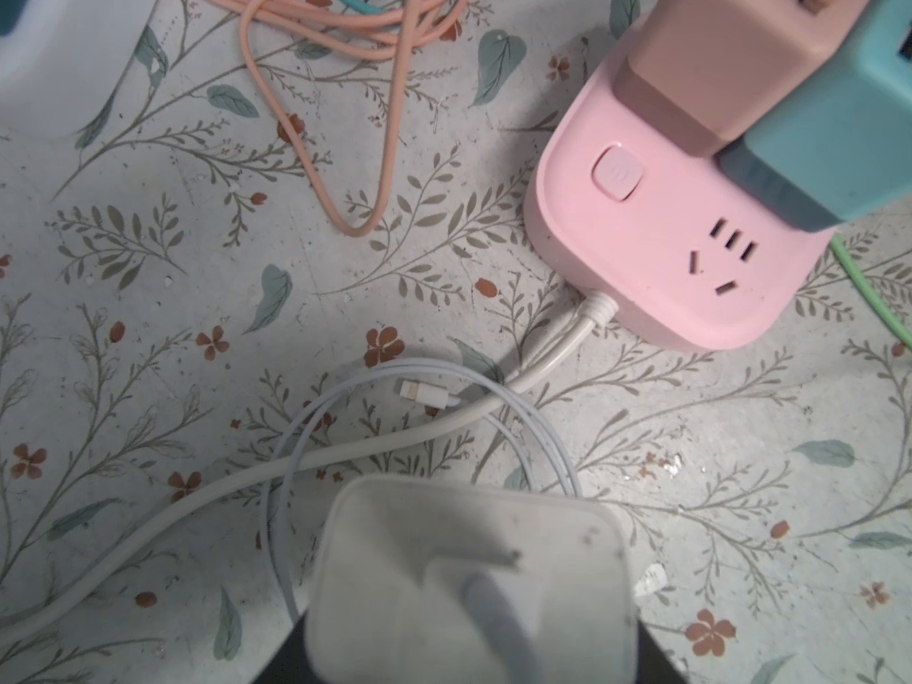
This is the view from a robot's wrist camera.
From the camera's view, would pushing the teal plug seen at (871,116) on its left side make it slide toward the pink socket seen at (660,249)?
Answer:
no
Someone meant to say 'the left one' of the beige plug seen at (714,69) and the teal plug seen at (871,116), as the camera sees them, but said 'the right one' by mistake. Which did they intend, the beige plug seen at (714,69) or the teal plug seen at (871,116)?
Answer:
the beige plug
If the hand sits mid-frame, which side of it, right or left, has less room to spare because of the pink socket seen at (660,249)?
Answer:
right
